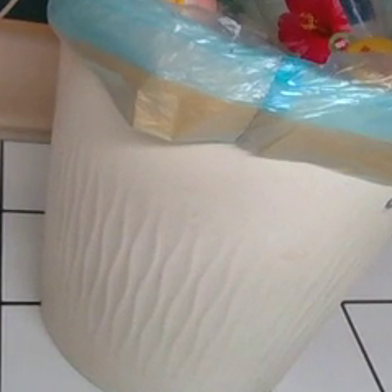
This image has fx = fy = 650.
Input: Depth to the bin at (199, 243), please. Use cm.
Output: 34.2 cm
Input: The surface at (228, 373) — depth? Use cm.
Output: 43.3 cm
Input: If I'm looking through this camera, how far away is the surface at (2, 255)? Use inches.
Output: 21.1 in
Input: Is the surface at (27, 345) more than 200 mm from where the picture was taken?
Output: Yep
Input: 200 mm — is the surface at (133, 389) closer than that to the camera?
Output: Nope
